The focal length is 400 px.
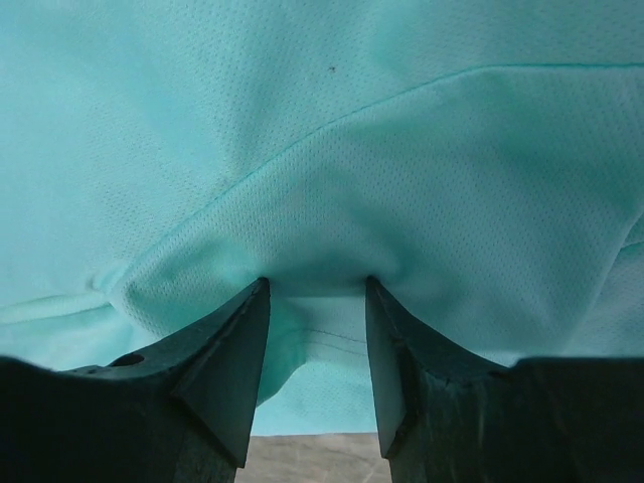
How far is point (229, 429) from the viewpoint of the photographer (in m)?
0.094

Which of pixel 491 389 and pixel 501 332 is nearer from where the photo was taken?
pixel 491 389

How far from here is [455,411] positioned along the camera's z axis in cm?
5.0

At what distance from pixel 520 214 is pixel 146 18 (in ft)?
0.429

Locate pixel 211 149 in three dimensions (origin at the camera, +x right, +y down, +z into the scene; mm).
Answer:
(-39, -30, 131)

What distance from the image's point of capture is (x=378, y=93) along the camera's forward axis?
0.383ft

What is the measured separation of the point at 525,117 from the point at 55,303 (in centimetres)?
20.5

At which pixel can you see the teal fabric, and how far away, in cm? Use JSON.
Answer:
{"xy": [322, 121], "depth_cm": 12.2}

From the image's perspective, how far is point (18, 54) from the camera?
0.409ft

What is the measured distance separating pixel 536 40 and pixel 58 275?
194 mm

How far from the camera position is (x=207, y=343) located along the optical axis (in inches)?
3.39

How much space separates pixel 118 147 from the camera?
0.139 metres

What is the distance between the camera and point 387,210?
132 mm

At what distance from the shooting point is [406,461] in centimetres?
7.1

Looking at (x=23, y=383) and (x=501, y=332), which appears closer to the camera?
(x=23, y=383)

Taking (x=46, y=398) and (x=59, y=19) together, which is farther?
(x=59, y=19)

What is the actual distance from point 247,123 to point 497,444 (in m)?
0.112

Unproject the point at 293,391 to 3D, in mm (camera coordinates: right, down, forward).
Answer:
(-17, 71, 184)
